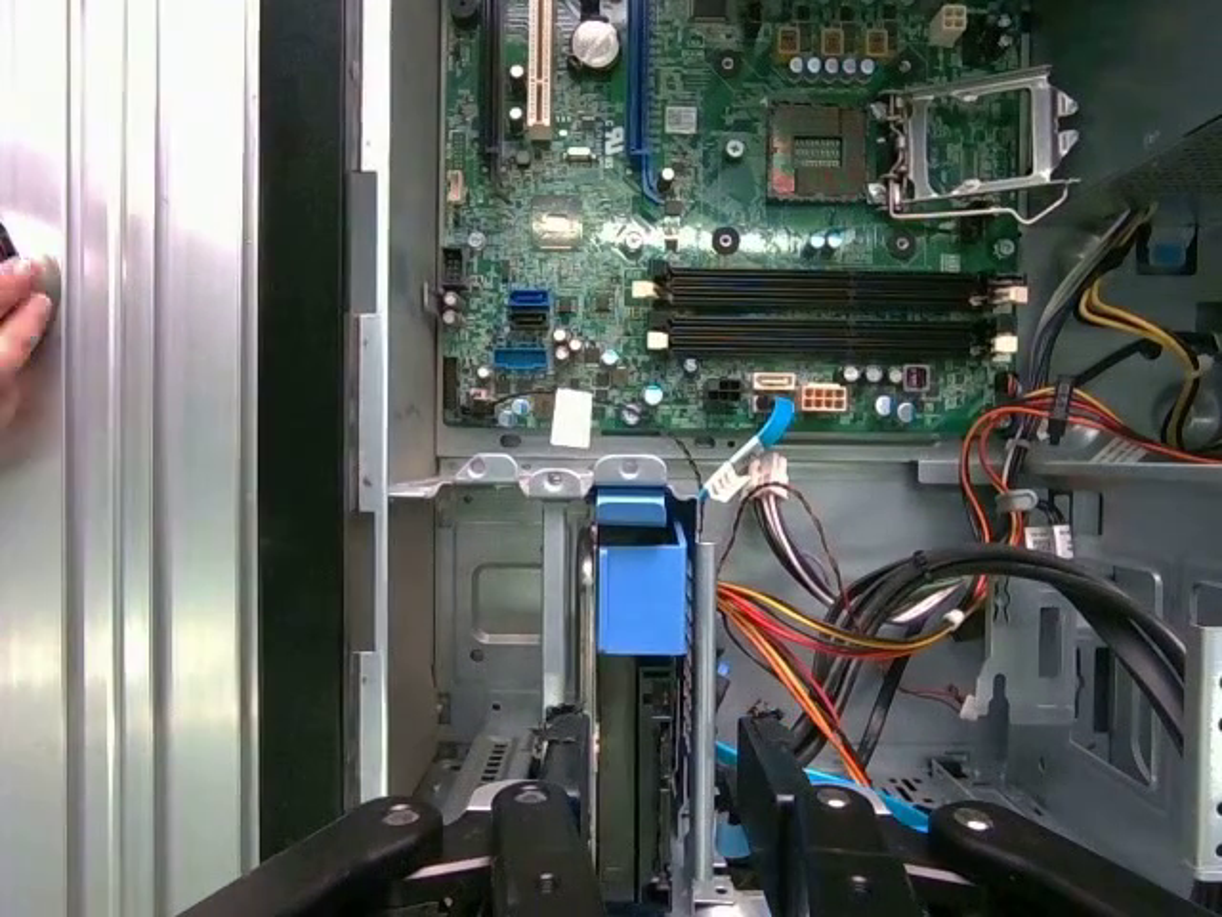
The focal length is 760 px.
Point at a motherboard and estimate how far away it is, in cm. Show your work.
Pixel: (676, 243)
Endpoints: (443, 217), (1012, 217)
Apparent size = 1012 - 443 = 569 px
Physical size ≈ 24.3 cm
Distance = focal length · physical size / apparent size = 760 · 24.3 / 569 = 32.5 cm
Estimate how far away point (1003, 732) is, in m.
0.336
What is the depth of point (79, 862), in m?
0.342
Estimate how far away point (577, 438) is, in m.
0.269
